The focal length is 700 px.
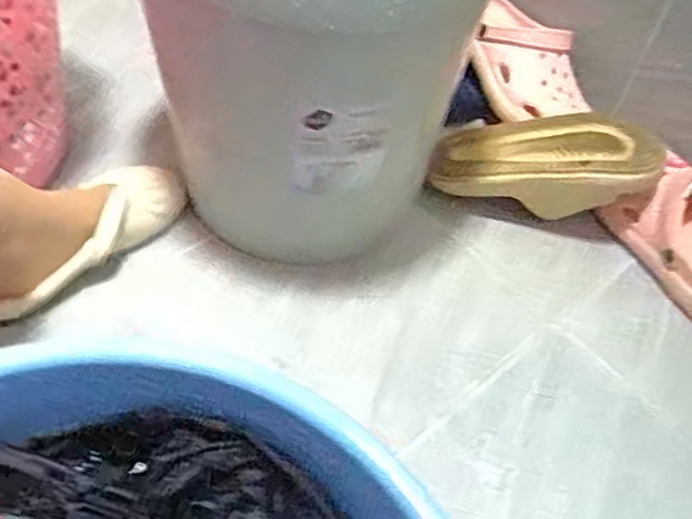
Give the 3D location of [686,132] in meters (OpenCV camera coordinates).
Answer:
(0.432, -0.161, 0.884)

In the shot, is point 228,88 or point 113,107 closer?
point 228,88

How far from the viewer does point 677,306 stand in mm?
752

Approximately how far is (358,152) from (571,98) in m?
0.416

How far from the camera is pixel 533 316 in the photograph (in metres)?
0.726

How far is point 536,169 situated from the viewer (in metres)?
0.757

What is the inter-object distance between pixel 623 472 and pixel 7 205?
59.7 centimetres

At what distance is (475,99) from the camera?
934 millimetres

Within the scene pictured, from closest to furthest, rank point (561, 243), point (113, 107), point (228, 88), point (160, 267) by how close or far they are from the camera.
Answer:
point (228, 88) → point (160, 267) → point (561, 243) → point (113, 107)

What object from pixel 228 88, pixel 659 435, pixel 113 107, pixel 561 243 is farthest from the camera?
pixel 113 107

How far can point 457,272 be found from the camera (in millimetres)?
753

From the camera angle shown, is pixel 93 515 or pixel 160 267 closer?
pixel 93 515

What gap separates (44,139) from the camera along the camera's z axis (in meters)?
0.725

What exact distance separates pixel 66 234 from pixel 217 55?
246 millimetres

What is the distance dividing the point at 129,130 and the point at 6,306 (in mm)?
333

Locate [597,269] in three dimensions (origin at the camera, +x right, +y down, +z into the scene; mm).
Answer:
(280, 12, 776)

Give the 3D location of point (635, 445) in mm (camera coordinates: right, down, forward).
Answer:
(270, 173, 650)

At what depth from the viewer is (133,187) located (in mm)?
735

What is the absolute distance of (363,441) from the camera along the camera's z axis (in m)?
0.441

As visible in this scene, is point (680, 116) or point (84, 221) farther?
point (680, 116)

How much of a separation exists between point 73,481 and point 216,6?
1.108ft

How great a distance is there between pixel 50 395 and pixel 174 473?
0.327ft

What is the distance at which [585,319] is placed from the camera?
2.392 ft
